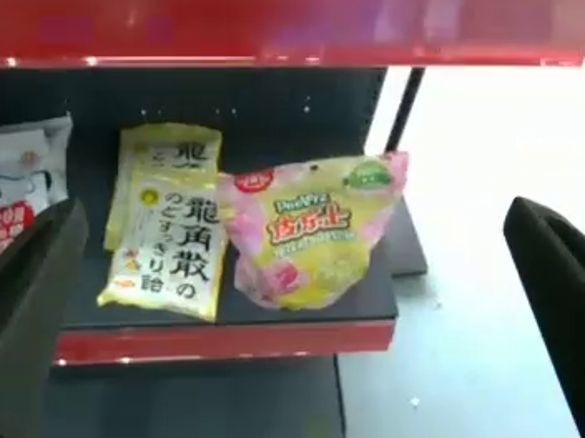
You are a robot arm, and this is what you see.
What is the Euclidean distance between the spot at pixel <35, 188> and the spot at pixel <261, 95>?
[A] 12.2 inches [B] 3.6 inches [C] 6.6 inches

[A] 12.2 inches

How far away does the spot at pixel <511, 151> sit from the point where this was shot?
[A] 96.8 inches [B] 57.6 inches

[B] 57.6 inches

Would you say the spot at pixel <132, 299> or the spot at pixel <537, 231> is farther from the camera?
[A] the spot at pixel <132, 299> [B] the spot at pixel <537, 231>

[A] the spot at pixel <132, 299>

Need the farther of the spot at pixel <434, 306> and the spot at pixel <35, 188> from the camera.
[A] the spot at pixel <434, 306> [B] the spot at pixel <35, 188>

[A] the spot at pixel <434, 306>

